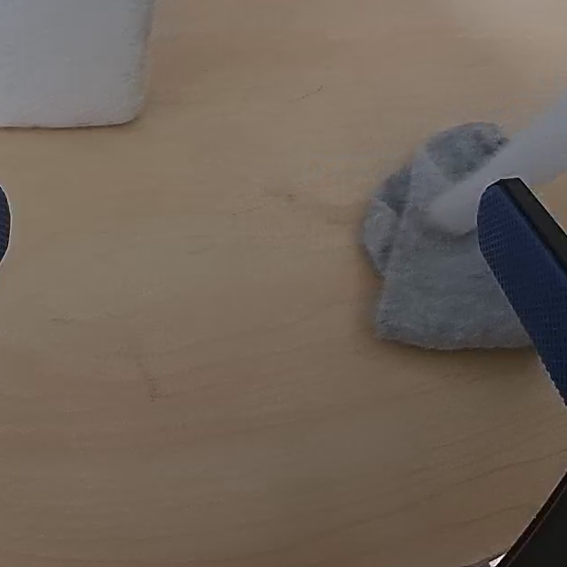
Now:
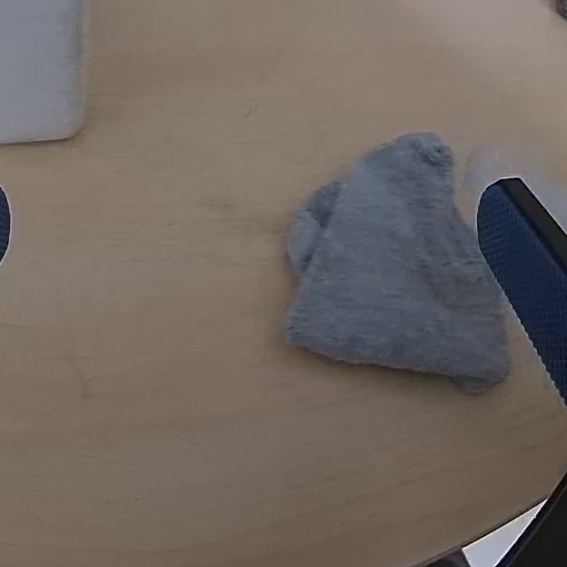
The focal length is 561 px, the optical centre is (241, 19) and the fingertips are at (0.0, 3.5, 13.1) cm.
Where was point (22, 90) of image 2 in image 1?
[83, 71]
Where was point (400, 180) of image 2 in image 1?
[462, 170]
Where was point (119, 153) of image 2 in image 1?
[180, 139]
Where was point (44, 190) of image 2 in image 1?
[101, 177]
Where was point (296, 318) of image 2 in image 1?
[387, 310]
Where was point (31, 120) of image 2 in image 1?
[90, 103]
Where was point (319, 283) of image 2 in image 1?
[403, 274]
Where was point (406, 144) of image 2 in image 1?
[468, 135]
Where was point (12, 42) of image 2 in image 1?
[78, 19]
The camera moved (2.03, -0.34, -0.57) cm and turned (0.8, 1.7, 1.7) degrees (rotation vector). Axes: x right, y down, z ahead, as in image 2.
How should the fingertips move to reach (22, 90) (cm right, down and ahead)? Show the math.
Match in image 1: (83, 71)
Lens distortion: too large to triangulate
Estimated depth ≈ 19.1 cm
Right of the camera ≈ -7.9 cm
Down from the camera ≈ 2.6 cm
Offset = (right, down, depth) - fingertips = (-7.9, 2.6, 19.1) - (0.0, 3.5, 13.1) = (-7.9, -0.9, 6.0) cm
Would the fingertips close on that exact spot? no
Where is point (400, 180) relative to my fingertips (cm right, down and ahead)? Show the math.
Match in image 1: (462, 170)
Lens distortion: too large to triangulate
Estimated depth ≈ 20.2 cm
Right of the camera ≈ 6.0 cm
Down from the camera ≈ 6.1 cm
Offset = (right, down, depth) - fingertips = (6.0, 6.1, 20.2) - (0.0, 3.5, 13.1) = (6.0, 2.6, 7.1) cm
Would the fingertips close on that exact spot? no
